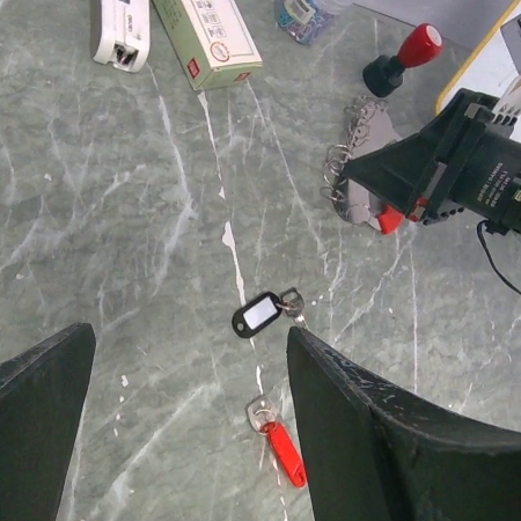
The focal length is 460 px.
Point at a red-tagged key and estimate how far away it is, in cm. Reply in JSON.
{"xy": [279, 439], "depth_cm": 31.5}
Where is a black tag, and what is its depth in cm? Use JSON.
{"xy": [261, 312], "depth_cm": 34.3}
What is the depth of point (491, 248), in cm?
53.8
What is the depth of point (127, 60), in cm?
33.4
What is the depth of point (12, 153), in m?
0.285
